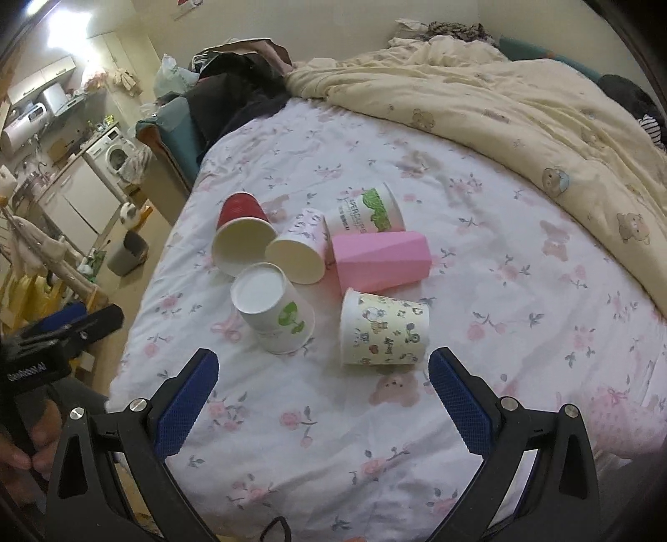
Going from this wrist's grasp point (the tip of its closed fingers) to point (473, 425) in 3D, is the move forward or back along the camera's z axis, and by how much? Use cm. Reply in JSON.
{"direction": "back", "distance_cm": 6.5}

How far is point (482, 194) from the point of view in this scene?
309mm

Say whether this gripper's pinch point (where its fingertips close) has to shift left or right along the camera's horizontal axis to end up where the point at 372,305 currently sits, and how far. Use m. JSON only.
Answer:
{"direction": "right", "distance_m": 0.038}

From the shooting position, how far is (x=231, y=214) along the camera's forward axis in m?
0.298

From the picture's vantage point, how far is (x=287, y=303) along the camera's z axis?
0.219 m

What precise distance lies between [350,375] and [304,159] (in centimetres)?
42.0

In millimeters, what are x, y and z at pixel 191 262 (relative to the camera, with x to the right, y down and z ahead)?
(-209, -25, 370)

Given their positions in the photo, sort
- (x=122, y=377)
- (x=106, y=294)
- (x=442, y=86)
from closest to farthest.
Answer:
(x=122, y=377) → (x=442, y=86) → (x=106, y=294)

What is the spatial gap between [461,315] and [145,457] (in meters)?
0.270

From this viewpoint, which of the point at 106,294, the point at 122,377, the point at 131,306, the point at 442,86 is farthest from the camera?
the point at 106,294

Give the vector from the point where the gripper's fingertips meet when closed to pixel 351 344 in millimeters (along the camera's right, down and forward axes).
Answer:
(21, 16, 66)

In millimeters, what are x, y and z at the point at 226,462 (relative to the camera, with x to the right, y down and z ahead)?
(-93, 178, 188)

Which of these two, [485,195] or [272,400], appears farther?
[485,195]

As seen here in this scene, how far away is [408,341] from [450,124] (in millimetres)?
415

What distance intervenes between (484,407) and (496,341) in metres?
0.188

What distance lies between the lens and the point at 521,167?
0.947 ft

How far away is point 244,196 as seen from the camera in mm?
355

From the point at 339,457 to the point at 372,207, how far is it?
250 mm

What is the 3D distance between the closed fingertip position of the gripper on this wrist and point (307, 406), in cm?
12.7

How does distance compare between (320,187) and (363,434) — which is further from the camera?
(320,187)

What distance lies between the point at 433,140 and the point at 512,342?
39.7 centimetres

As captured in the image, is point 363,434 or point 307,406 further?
point 307,406

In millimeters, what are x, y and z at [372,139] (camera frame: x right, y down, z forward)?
(104, -290, 476)

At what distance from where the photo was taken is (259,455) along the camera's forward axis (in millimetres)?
193

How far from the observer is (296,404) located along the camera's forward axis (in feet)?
0.738

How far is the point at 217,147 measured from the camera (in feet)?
1.927

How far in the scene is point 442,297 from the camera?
255 mm
